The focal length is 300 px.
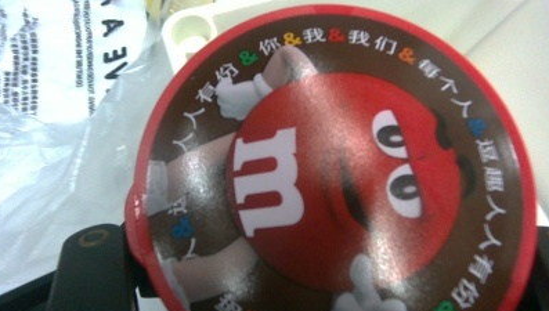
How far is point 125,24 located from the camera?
0.657ft

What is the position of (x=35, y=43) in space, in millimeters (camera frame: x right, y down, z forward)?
(-153, -72, 192)

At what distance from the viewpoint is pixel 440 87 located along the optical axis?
0.046 meters

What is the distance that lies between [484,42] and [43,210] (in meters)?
0.270

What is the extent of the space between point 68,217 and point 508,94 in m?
0.258

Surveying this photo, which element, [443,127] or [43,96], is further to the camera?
[43,96]

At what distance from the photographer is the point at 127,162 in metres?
0.136

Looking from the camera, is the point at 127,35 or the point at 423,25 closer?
the point at 423,25

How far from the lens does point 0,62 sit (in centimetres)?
18.7

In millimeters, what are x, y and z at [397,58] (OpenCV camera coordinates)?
(20, -15, 47)

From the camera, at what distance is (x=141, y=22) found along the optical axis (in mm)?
201

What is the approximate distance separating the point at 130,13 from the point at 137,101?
104 mm

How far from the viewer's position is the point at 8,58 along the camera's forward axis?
0.616ft

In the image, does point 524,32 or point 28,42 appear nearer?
point 524,32

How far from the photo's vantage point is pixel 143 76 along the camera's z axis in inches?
5.47

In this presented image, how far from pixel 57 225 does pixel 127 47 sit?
115 mm

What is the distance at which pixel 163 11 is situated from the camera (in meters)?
0.154
